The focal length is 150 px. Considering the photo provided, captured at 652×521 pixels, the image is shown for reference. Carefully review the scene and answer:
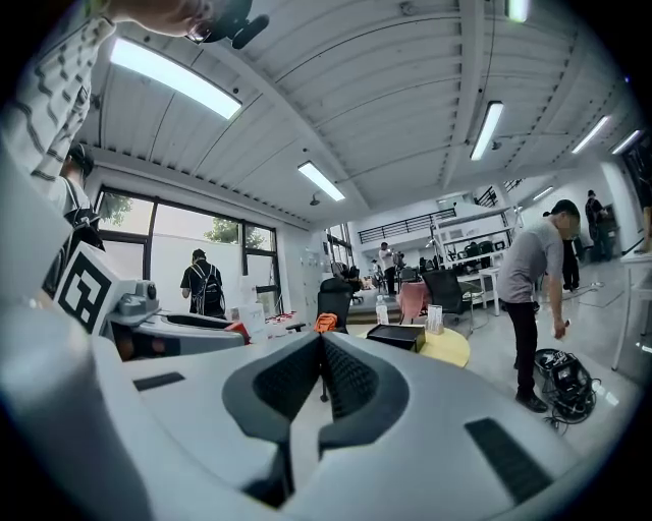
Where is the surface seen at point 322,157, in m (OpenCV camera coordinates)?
(-0.052, -1.539, 2.095)

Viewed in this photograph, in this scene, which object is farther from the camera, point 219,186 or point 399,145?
point 219,186

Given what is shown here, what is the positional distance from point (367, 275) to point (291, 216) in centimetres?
323.1

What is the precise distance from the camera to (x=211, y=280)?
55.37 inches

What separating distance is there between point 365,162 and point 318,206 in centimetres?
164.6

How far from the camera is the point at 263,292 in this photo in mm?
3320

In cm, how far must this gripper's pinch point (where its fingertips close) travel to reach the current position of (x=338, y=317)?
158.4

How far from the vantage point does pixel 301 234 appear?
4.31 meters

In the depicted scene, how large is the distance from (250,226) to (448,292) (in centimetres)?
380.5

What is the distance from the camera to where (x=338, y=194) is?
8.503 feet

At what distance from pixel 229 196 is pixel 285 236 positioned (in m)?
1.64

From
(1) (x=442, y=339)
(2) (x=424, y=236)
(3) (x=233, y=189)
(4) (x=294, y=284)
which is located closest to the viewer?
(1) (x=442, y=339)

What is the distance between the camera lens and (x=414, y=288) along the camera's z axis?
2083 millimetres

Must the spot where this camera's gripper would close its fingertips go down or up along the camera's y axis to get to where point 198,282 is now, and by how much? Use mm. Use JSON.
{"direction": "down", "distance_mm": 202}

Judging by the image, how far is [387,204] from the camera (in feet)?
12.06

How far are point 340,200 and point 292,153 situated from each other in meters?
1.82

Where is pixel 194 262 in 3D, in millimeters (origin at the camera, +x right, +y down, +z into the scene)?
(-1520, 44, 1459)

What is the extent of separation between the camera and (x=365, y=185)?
9.894ft

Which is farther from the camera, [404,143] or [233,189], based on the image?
[233,189]

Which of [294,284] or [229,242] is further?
[294,284]

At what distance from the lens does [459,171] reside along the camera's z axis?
2466 millimetres

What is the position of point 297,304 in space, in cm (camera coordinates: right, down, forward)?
(-63.0, 105.4, 336.5)

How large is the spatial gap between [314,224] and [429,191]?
3.27 m

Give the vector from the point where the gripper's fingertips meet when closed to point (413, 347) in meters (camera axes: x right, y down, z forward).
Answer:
(0.355, 0.304, 0.409)

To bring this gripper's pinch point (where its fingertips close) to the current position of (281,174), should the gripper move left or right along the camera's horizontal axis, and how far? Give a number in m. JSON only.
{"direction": "left", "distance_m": 0.737}

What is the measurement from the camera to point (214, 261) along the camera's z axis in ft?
8.16

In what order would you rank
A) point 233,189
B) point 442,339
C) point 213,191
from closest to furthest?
point 442,339 < point 213,191 < point 233,189
